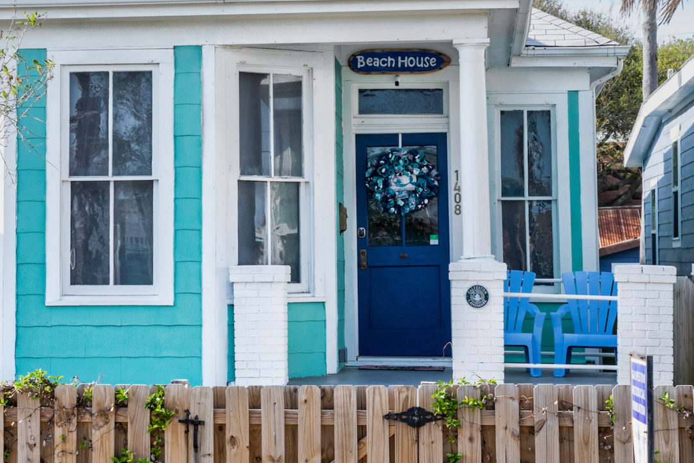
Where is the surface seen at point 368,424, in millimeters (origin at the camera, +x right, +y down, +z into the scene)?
(102, 998, 6729)

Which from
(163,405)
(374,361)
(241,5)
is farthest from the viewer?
(374,361)

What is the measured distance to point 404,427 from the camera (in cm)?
673

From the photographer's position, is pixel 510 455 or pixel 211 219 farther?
pixel 211 219

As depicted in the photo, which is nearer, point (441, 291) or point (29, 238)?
point (29, 238)

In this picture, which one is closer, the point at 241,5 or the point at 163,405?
the point at 163,405

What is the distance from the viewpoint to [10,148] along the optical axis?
10.2 meters

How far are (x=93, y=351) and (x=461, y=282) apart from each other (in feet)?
9.78

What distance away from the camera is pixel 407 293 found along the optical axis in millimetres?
12218

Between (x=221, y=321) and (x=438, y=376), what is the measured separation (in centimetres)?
207

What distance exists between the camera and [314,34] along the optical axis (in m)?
10.2

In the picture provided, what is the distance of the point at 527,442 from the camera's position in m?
6.78

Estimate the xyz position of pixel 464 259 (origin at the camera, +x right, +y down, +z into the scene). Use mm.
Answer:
(865, 205, 9683)

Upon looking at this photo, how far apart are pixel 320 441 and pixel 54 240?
165 inches

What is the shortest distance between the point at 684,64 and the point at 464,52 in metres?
6.36

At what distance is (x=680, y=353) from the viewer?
40.2 ft

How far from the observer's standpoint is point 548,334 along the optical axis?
1200 cm

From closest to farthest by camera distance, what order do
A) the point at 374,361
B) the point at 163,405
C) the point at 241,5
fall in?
the point at 163,405 < the point at 241,5 < the point at 374,361

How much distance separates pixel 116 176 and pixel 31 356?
1.61m

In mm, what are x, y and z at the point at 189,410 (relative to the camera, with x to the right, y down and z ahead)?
(-828, 936, 6685)

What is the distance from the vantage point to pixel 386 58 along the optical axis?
443 inches

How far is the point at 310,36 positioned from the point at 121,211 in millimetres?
2084

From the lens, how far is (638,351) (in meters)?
9.23
